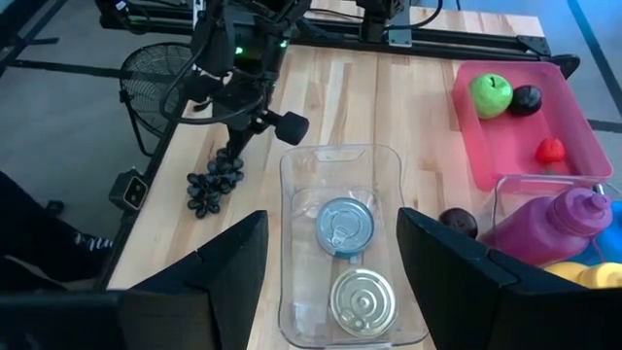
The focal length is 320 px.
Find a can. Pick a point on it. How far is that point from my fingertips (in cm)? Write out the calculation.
Where the fingertips would meet: pixel (340, 227), depth: about 10.9 cm
Can: pixel (363, 307), depth: about 39.6 cm
Forward = object depth - fingertip depth = 39.6 - 10.9 = 28.7 cm
Right of the fingertips: about 5.8 cm
Down from the fingertips: about 15.1 cm
Total distance = sqrt(forward^2 + right^2 + down^2) = sqrt(28.7^2 + 5.8^2 + 15.1^2) = 32.9 cm
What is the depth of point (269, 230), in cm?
49.7
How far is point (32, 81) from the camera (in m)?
1.830
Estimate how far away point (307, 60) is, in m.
0.695
